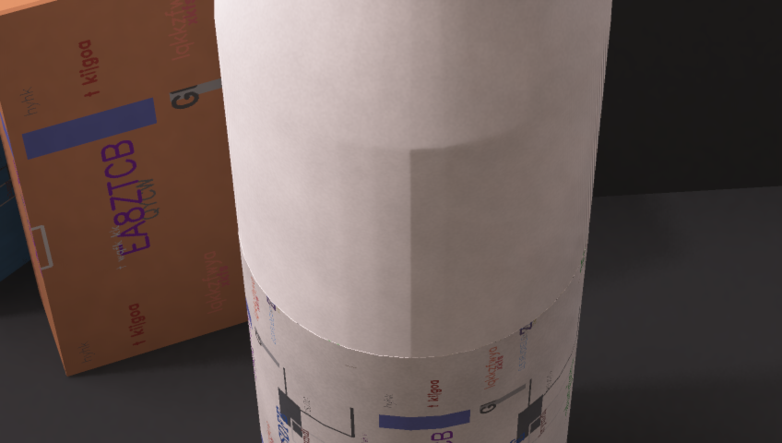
is the spot at pixel x=514, y=12 more distant from the lens than the spot at pixel x=252, y=403
no
how much further back is the spot at pixel x=670, y=25 compared to the spot at pixel x=294, y=188
[metres] Digits only.
0.197
Let me check the distance from the spot at pixel x=603, y=177 to the spot at pixel x=294, y=188. [metres] Digits only.
0.272
Could you work out the distance between the spot at pixel x=252, y=403 and the spot at pixel x=62, y=314 in metres? Digits only.
0.068
Estimate how far the spot at pixel x=670, y=25 lies from the spot at pixel x=514, y=12 in the physical scene. [metres] Digits only.
0.237
please estimate depth for the spot at pixel x=62, y=314
[metres] Digits only.
0.648
